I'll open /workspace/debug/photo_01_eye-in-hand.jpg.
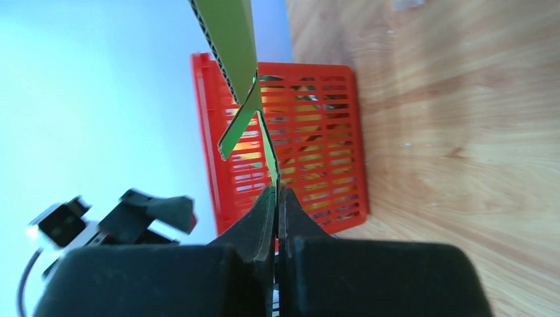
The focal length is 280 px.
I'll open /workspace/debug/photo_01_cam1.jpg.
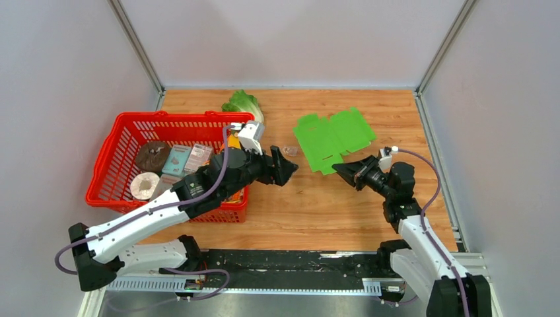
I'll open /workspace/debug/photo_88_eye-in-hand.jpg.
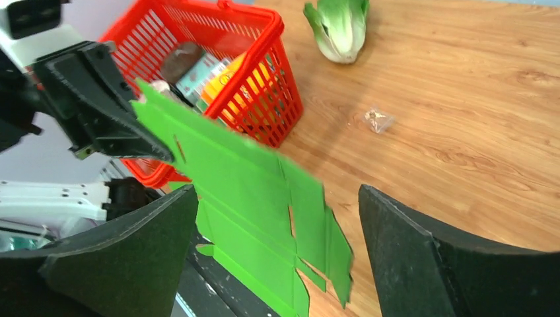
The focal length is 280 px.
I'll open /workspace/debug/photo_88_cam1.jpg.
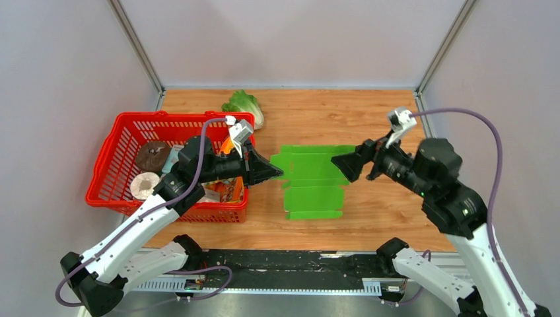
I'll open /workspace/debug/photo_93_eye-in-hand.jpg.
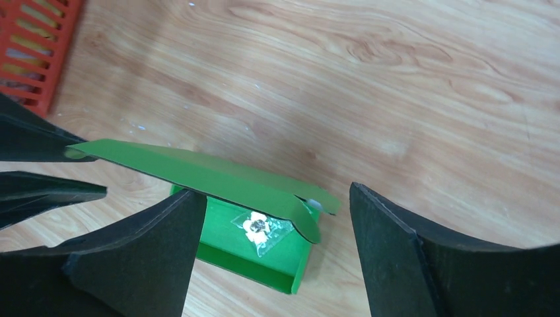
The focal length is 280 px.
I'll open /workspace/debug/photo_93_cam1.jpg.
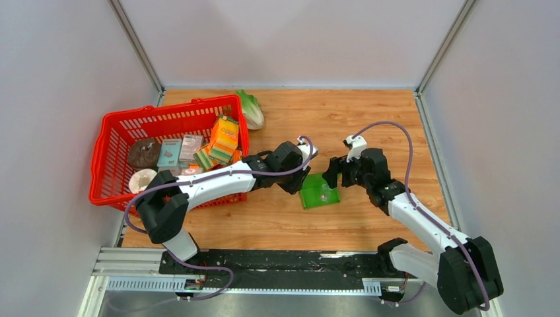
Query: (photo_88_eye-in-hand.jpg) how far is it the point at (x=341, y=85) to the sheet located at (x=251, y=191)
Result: Roughly 47.5 centimetres.
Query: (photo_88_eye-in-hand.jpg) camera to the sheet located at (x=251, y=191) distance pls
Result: Roughly 20.3 centimetres.
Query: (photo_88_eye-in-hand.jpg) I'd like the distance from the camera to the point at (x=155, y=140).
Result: Roughly 25.6 centimetres.
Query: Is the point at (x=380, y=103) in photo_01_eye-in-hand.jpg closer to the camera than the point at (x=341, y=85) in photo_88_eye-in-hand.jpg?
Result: Yep.
